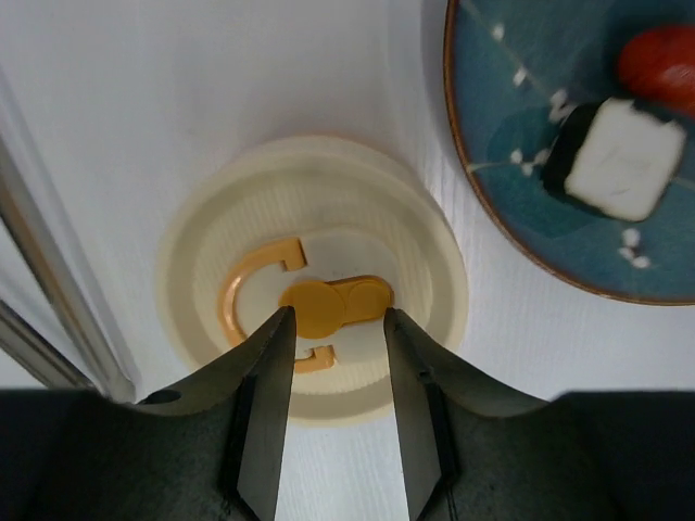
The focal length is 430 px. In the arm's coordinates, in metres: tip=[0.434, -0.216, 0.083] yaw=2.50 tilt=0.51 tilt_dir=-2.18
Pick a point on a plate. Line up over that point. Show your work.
Plate: pixel (519, 56)
Spot straight below the gripper: (344, 315)
Offset right in the image ~ 0.067 m
Offset up in the image ~ 0.090 m
Image right, in the arm's axes = (cos(yaw), sin(yaw)) = (cos(2.50), sin(2.50)) = (-0.801, 0.598)
Image up, in the arm's axes = (-sin(yaw), cos(yaw)) = (-0.598, -0.801)
Move = offset right * image right + offset up * image up = 0.067 * (-0.801, 0.598) + 0.090 * (-0.598, -0.801) = (-0.107, -0.032) m
New position = tip + move = (0.434, -0.216) + (-0.107, -0.032) = (0.327, -0.248) m
Length of the move = sqrt((-0.107)**2 + (-0.032)**2) = 0.112 m
Lined up before the move (within 0.02 m)? 0.112 >= 0.02, so no
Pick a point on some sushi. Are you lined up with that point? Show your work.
Sushi: pixel (614, 160)
Spot straight below the gripper: (344, 315)
Offset right in the image ~ 0.102 m
Offset up in the image ~ 0.052 m
Image right, in the arm's axes = (cos(yaw), sin(yaw)) = (cos(2.50), sin(2.50)) = (-0.801, 0.598)
Image up, in the arm's axes = (-sin(yaw), cos(yaw)) = (-0.598, -0.801)
Move = offset right * image right + offset up * image up = 0.102 * (-0.801, 0.598) + 0.052 * (-0.598, -0.801) = (-0.113, 0.019) m
New position = tip + move = (0.434, -0.216) + (-0.113, 0.019) = (0.321, -0.197) m
Length of the move = sqrt((-0.113)**2 + 0.019**2) = 0.115 m
Lined up (within 0.02 m)? 0.115 >= 0.02, so no
